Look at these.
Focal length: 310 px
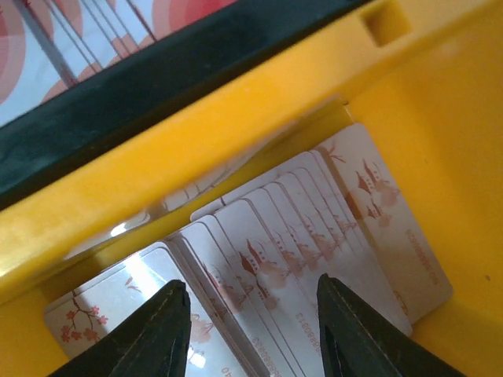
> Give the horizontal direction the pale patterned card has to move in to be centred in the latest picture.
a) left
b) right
a
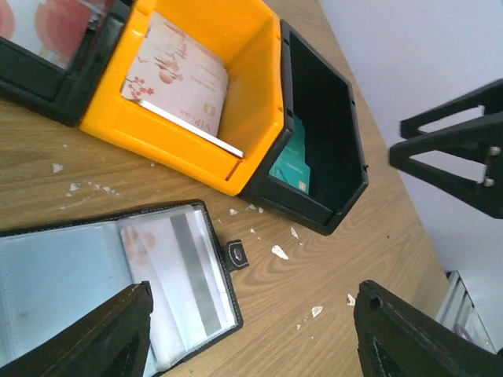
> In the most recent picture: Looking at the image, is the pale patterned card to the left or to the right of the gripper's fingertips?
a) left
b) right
a
